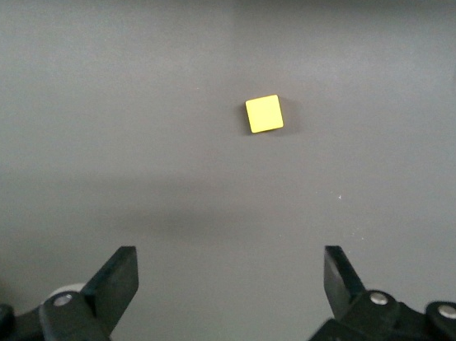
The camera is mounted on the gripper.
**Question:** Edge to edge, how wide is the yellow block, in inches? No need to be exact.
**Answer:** Approximately 2 in.

